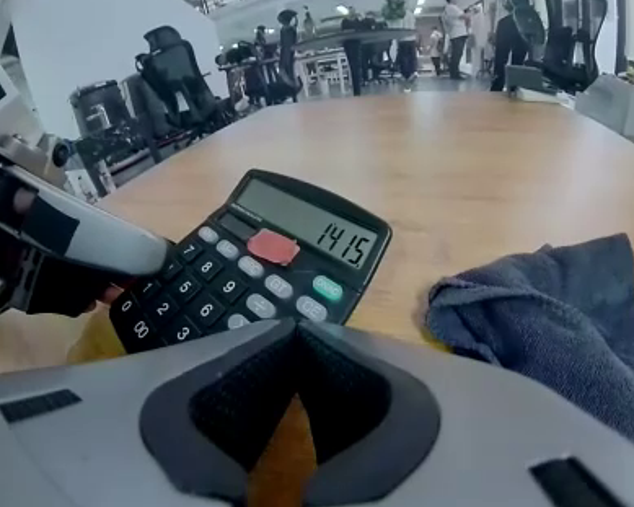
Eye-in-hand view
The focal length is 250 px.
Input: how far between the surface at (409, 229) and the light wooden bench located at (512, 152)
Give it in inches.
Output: 9.4 inches
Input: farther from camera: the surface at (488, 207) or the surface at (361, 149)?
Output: The surface at (361, 149)
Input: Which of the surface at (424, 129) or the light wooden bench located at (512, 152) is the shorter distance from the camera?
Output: The light wooden bench located at (512, 152)
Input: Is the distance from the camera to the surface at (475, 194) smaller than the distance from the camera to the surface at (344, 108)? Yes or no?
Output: Yes
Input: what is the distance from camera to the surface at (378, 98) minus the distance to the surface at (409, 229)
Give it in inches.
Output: 18.7 inches
